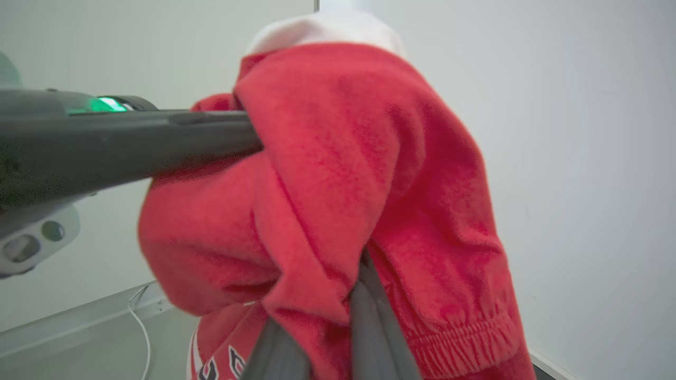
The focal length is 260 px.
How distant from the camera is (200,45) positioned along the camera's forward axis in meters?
0.56

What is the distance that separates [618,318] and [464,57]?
1.686ft

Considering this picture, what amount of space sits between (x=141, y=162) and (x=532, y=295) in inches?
22.61

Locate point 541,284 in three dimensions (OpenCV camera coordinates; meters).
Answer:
(0.352, 0.128, 0.439)

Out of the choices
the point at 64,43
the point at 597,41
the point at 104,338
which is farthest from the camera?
the point at 104,338

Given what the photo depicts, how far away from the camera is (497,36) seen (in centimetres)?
44.8

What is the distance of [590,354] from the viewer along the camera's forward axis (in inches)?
15.23

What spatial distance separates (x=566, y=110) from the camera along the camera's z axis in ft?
1.33

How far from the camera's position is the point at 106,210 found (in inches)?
21.44

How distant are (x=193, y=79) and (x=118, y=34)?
0.15 metres

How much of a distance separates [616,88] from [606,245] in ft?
0.74

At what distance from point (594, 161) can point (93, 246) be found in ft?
3.20

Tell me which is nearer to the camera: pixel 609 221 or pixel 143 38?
pixel 609 221

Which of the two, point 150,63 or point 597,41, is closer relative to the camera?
point 597,41

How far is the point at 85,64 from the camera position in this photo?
481 mm

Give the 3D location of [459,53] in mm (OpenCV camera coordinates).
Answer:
(243, -315, 512)

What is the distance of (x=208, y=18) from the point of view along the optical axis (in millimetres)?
551

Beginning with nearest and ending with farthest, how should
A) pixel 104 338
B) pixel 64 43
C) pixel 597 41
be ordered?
pixel 597 41 → pixel 64 43 → pixel 104 338

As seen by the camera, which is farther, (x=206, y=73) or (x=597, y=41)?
(x=206, y=73)

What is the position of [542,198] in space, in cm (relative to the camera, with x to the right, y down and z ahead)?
(35.7, -2.1, 44.4)

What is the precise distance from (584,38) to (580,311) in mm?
417

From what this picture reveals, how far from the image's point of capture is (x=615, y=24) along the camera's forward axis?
1.066 ft

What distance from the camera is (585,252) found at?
39.1 cm
